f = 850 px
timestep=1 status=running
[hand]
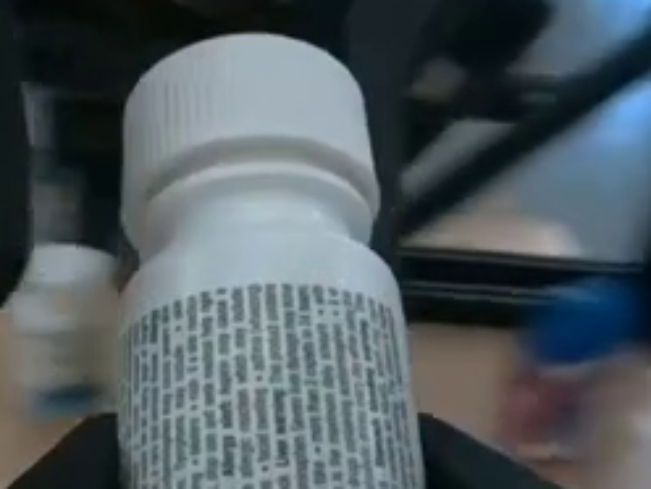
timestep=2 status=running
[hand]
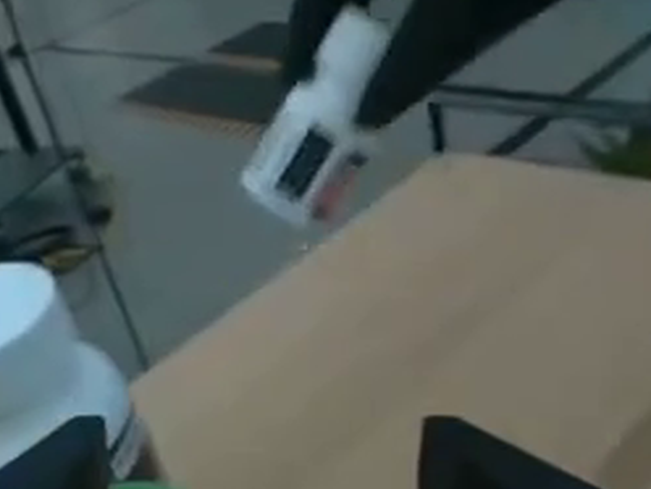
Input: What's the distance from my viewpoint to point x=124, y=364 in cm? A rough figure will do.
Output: Looks like 217 centimeters.
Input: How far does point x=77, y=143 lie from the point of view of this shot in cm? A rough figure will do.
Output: 364 centimeters from the camera.
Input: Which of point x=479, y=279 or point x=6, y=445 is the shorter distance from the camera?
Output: I'd say point x=6, y=445.
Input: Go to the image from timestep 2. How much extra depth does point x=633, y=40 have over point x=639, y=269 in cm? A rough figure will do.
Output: About 282 centimeters further away.
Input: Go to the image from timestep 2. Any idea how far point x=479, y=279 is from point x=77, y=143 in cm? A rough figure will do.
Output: It's about 346 centimeters.
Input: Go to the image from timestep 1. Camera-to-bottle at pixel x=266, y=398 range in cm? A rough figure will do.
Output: 9 centimeters.
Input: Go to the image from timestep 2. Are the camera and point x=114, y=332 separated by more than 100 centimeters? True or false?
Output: True.
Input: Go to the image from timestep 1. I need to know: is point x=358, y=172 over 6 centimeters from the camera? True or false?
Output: True.
